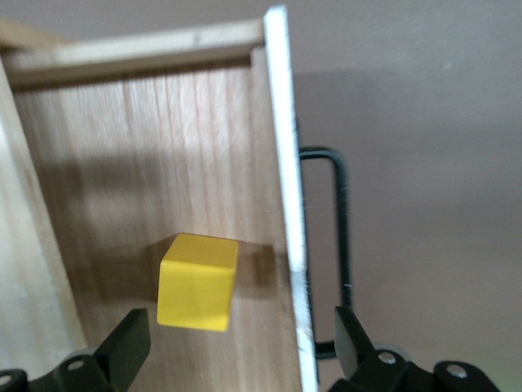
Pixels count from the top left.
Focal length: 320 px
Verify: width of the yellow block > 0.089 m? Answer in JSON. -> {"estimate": false}
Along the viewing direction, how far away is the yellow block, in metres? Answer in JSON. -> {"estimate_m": 0.182}
